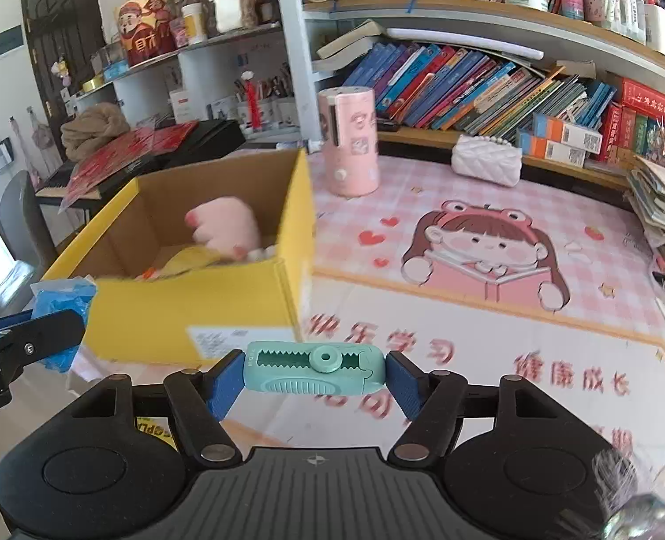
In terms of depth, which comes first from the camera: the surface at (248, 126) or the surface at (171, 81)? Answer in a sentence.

The surface at (248, 126) is nearer the lens.

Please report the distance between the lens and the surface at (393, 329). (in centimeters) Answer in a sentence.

I'd estimate 29.6 cm.

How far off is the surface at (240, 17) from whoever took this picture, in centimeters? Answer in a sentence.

I'd estimate 49.8 cm.

